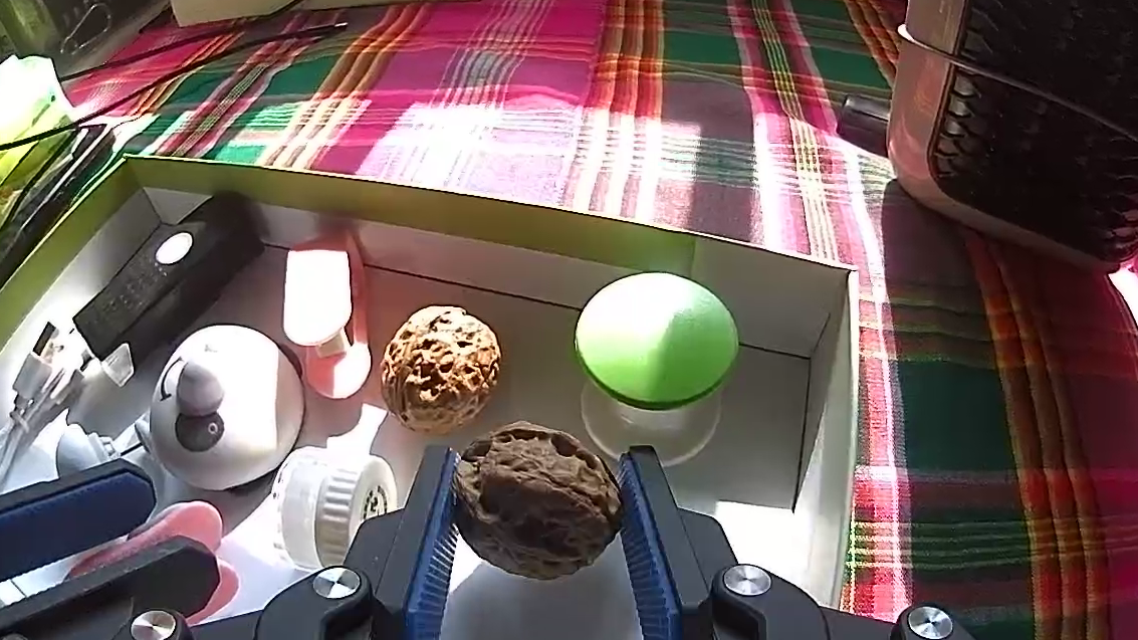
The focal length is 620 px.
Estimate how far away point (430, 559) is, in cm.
8.7
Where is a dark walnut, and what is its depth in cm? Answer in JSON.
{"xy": [534, 498], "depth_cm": 10.1}
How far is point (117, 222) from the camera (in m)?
0.193
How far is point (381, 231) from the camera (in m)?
0.172
